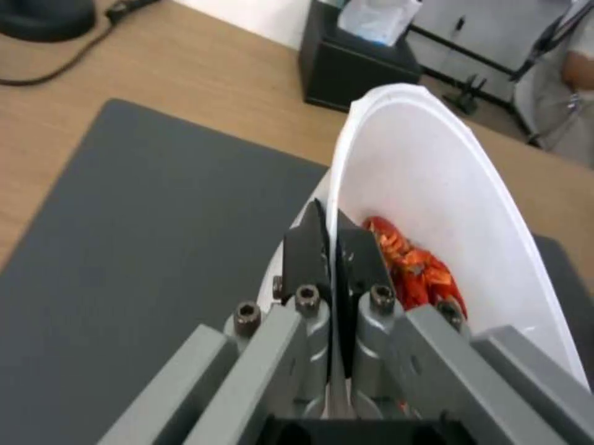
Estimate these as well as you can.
- Estimate how far from the lens pixel <32, 250> is.
- About 28.9 centimeters.
- What is the depth separation between pixel <510, 241> and pixel <109, 329>, the farther of the two?
- Pixel <109, 329> is 6.0 centimeters farther back.
- How far away does pixel <430, 376> sit from the point where this was shot?
- 7.6 centimeters.
- Pixel <508, 237> to pixel <32, 250>, how far?
- About 41.2 centimeters apart.
- Determine whether pixel <256, 215> or pixel <98, 317> is closer to the camera.
- The nearer one is pixel <98, 317>.
- is pixel <508, 237> further away than 40 centimeters from cam
- No.
